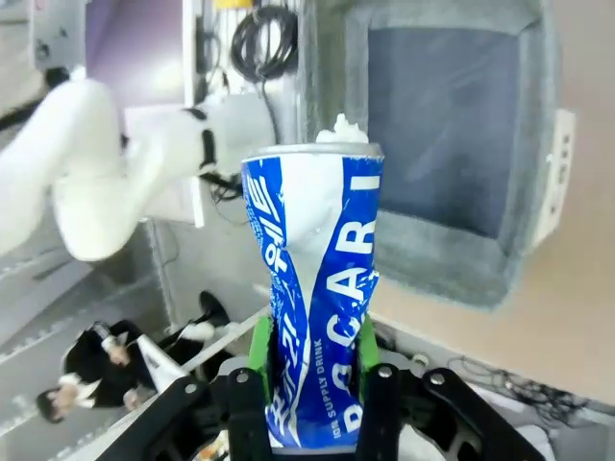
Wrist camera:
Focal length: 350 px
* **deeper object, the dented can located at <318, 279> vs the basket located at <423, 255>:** basket
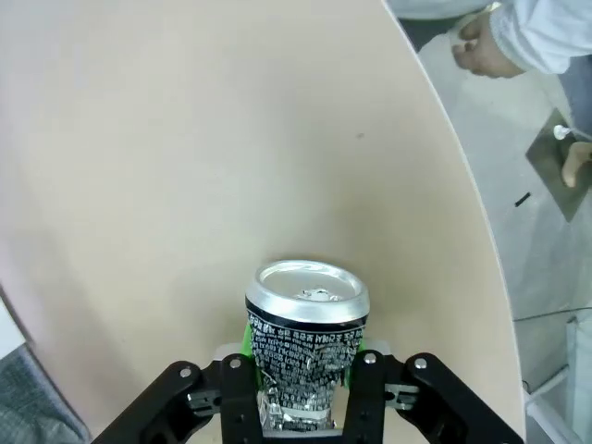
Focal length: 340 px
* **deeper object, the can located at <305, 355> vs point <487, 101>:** point <487, 101>
